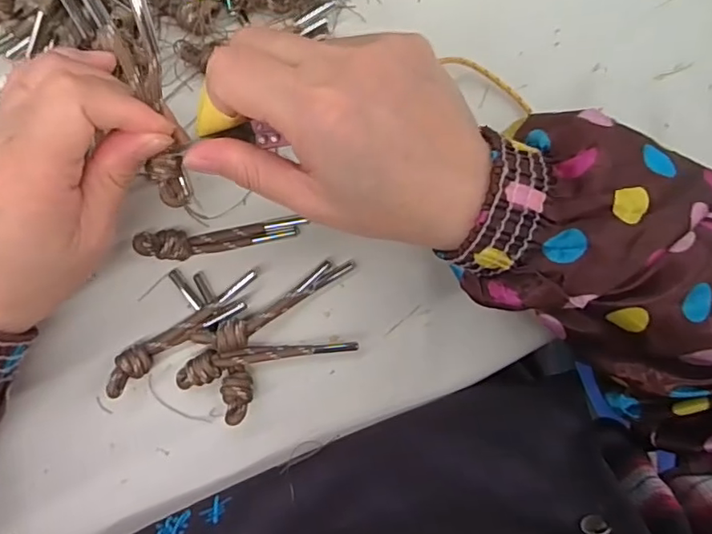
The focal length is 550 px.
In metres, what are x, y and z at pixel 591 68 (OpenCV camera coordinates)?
(0.136, -0.115, 0.319)

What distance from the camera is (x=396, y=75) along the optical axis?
0.655 feet

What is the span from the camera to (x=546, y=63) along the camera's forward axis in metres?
0.317

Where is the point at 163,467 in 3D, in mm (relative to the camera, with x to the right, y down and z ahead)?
(-103, 107, 294)

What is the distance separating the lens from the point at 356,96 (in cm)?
18.8

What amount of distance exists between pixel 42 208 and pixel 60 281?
1.51 inches

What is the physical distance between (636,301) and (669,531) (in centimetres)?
9.7

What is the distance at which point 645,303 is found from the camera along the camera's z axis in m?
0.236

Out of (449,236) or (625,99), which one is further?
(625,99)

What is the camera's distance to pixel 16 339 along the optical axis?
0.234m

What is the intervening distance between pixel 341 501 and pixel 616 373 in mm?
150

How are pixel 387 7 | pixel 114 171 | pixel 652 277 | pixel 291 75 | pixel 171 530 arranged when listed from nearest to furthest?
pixel 291 75 < pixel 114 171 < pixel 652 277 < pixel 171 530 < pixel 387 7

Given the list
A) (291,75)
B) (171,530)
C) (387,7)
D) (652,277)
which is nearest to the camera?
(291,75)

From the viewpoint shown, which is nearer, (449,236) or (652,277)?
(449,236)

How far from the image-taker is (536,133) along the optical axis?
24.5 cm

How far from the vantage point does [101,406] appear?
29.0 cm

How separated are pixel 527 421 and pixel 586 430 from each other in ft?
0.092

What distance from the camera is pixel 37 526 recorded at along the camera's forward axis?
0.287 metres

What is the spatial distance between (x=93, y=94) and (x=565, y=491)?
0.838ft

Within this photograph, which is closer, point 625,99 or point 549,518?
point 549,518

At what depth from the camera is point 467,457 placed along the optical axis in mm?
274

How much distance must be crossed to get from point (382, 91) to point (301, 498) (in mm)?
190

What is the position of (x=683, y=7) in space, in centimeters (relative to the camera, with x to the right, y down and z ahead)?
(19.1, -15.2, 32.2)
